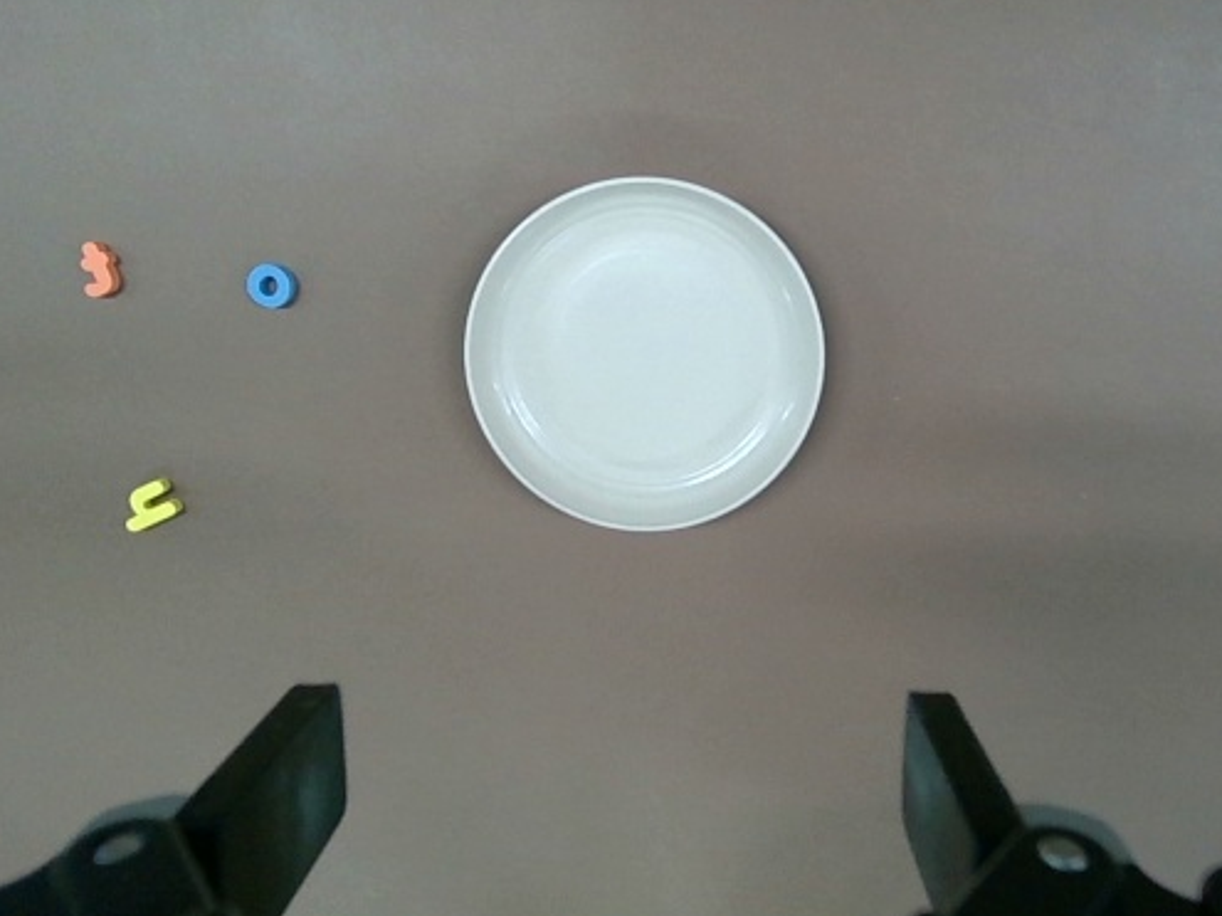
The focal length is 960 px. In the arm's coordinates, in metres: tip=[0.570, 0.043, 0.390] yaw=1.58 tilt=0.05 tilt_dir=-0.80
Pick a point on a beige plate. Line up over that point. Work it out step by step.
Beige plate: at (645, 354)
Going straight down, the gripper lands at: (694, 366)
Gap right in the picture ~ -0.028 m
Gap up in the picture ~ 0.007 m
Picture right, in the arm's axes = (cos(yaw), sin(yaw)) = (cos(1.58), sin(1.58)) = (-0.009, 1.000)
Picture up, in the arm's axes = (-sin(yaw), cos(yaw)) = (-1.000, -0.009)
Move = gap right * picture right + gap up * picture up = -0.028 * (-0.009, 1.000) + 0.007 * (-1.000, -0.009) = (-0.007, -0.028) m
Goal = tip + move = (0.570, 0.043) + (-0.007, -0.028) = (0.563, 0.015) m
Length of the move = sqrt((-0.007)**2 + (-0.028)**2) = 0.029 m
Lined up to begin with (within 0.02 m)? 0.029 >= 0.02, so no
